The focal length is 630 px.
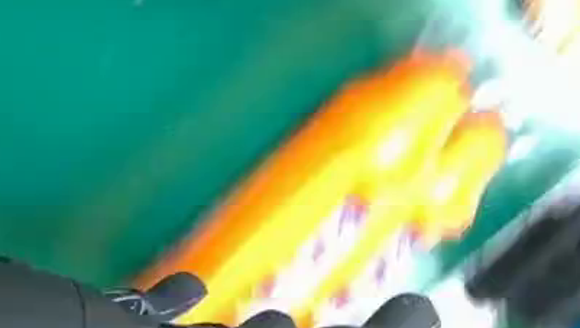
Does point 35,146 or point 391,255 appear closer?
point 35,146

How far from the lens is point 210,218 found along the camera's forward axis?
41.3cm

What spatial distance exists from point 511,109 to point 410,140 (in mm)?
252

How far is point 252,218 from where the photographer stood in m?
0.356

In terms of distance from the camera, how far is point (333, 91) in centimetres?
38.7

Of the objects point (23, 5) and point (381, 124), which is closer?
point (23, 5)

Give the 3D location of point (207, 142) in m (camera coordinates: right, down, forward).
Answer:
(-0.047, -0.012, 0.353)

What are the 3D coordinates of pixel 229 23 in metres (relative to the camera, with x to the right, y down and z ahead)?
(-0.029, -0.067, 0.297)

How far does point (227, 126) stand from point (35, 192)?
108mm

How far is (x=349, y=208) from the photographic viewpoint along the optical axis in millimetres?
367

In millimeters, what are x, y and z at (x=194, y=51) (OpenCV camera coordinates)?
(-46, -54, 298)

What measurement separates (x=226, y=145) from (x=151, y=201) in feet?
0.179

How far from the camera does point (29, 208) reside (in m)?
0.309

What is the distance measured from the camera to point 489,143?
455 millimetres

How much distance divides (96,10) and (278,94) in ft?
0.430

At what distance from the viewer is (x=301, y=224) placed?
35.8cm

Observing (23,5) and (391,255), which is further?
(391,255)

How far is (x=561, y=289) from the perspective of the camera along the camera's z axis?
0.962 metres

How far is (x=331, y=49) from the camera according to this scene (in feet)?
1.171

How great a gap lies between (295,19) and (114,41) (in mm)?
98

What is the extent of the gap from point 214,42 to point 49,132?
0.087 m
